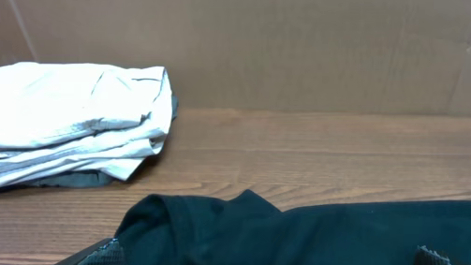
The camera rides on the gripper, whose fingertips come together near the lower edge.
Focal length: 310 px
wrist-cam fingertip alignment to the dark fabric located at (228, 257): left: 0.033 metres, down: 0.111 metres
the cloth located at (80, 120) horizontal offset from tool tip: left: 0.236 metres
the cloth located at (80, 120) depth along approach from fingertips: 0.281 metres
